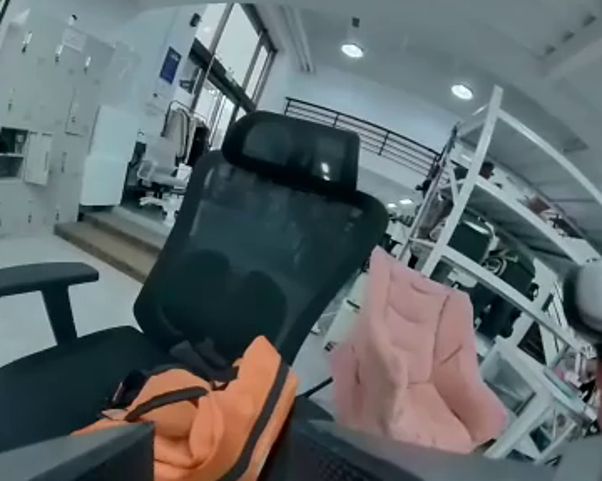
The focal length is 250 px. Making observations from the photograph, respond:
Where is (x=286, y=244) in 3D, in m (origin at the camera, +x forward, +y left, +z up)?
(0.605, 0.033, -0.009)

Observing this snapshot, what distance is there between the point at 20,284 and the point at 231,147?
0.57 meters

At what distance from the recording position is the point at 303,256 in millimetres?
597

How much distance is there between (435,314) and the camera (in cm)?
123.1

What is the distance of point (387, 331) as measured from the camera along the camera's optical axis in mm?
938

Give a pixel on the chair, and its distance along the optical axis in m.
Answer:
[54,376], 0.274 m

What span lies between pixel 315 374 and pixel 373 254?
0.88 metres

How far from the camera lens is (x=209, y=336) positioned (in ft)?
1.77

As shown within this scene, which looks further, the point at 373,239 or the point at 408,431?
the point at 408,431

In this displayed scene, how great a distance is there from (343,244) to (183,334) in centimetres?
44.9

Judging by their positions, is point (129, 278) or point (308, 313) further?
point (129, 278)

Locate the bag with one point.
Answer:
(206, 436)

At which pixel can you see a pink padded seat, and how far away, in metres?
[413,358], 1.120 metres

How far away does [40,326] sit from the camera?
80.6cm

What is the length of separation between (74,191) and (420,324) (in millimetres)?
2909

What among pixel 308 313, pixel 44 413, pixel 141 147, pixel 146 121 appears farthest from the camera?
pixel 146 121

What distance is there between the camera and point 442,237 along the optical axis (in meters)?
1.40

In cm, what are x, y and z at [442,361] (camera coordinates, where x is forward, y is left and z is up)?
(110.0, -70.2, -52.9)

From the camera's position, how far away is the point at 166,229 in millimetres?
2320

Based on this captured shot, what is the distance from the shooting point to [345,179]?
598mm
